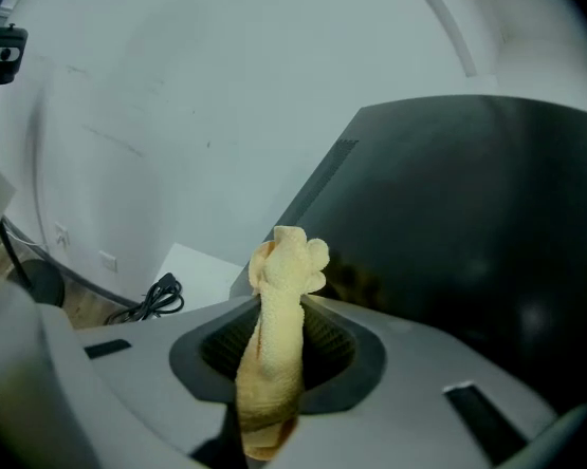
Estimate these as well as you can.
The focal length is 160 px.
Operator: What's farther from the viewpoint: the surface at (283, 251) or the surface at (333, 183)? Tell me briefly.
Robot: That's the surface at (333, 183).
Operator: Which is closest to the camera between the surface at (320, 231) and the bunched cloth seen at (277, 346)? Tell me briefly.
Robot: Looks like the bunched cloth seen at (277, 346).
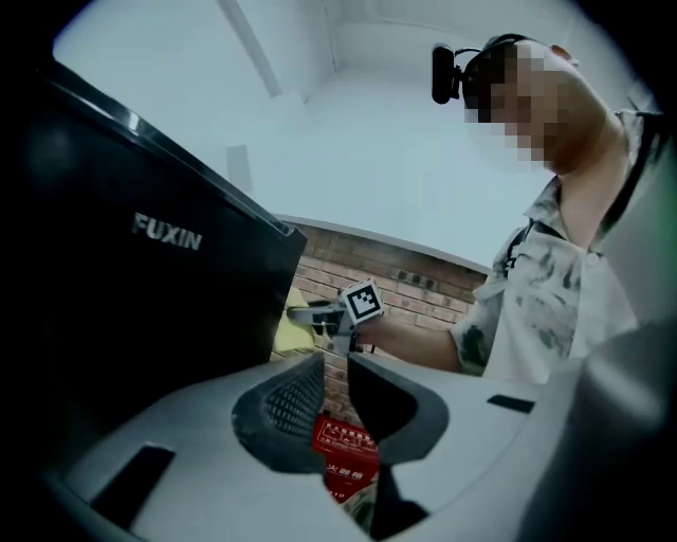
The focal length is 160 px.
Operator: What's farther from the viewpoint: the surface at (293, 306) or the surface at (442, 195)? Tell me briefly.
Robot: That's the surface at (442, 195).
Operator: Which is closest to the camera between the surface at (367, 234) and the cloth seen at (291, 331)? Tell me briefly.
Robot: Looks like the cloth seen at (291, 331).
